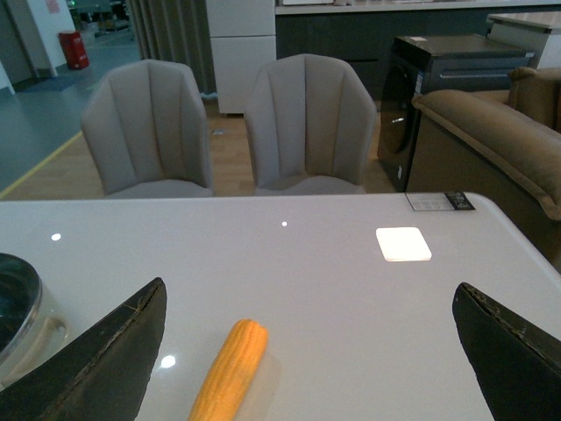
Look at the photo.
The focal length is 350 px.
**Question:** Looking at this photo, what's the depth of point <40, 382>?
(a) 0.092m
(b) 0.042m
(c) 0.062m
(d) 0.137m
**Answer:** c

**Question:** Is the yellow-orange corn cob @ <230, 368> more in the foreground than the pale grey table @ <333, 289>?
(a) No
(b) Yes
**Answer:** b

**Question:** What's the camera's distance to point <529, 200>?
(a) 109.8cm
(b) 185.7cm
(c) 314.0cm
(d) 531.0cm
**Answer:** a

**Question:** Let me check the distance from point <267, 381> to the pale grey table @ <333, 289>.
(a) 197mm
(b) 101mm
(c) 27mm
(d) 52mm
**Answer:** a

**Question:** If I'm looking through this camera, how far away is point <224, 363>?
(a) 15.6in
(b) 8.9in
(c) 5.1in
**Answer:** a

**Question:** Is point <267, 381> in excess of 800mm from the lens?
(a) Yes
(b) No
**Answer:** b

